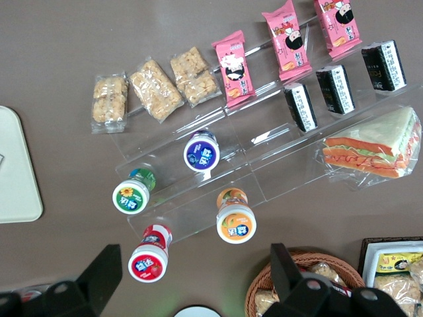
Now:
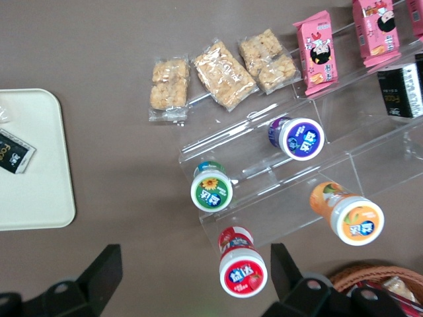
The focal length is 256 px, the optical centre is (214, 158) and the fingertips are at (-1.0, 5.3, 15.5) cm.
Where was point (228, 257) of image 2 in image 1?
[134, 251]
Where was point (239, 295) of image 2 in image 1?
[145, 280]
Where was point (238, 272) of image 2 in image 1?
[141, 263]
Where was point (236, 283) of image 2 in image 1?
[141, 272]
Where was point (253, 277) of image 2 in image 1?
[154, 267]
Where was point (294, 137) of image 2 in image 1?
[193, 153]
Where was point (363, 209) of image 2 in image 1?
[237, 216]
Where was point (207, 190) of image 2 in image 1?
[125, 197]
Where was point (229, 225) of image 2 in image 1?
[151, 223]
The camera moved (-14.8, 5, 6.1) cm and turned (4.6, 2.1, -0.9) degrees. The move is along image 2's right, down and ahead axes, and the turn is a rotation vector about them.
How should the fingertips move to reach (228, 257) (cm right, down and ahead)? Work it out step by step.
In image 1: (134, 251)
Lens distortion: small
Without the rotation = (134, 251) rotated by (-4.6, -2.1, 0.9) degrees = (119, 275)
Shift in x = 119 - 228 = -109 px
Pixels from centre = 119 - 214 = -95 px
Depth = (focal length × move right - pixels from centre × move ahead) / shift = (256 × (-14.8) - (-95) × 6.1) / (-109) = (-3788.8 - (-579.5)) / (-109) = -3209.3 / (-109) = 29.4 cm
Right of the camera = (x - centre x) × depth / focal length = (228 - 214) × 29.4 / 256 = 1.6 cm
Down from the camera = (y - centre y) × depth / focal length = (257 - 158) × 29.4 / 256 = 11.4 cm
From the fingertips = (right, down, depth) - fingertips = (1.6, 11.4, 29.4) - (-1.0, 5.3, 15.5) = (2.6, 6.1, 13.9) cm
Would closing now pinch that exact spot? no
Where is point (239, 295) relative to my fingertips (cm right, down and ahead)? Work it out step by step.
In image 1: (145, 280)
Lens distortion: small
Without the rotation = (145, 280) rotated by (-4.6, -2.1, 0.9) degrees = (129, 307)
Shift in x = 129 - 239 = -110 px
Pixels from centre = 129 - 214 = -85 px
Depth = (focal length × move right - pixels from centre × move ahead) / shift = (256 × (-14.8) - (-85) × 6.1) / (-110) = (-3788.8 - (-518.5)) / (-110) = -3270.3 / (-110) = 29.7 cm
Right of the camera ≈ 2.9 cm
Down from the camera ≈ 16.1 cm
From the fingertips = (right, down, depth) - fingertips = (2.9, 16.1, 29.7) - (-1.0, 5.3, 15.5) = (3.9, 10.8, 14.2) cm
Would closing now pinch that exact spot? no
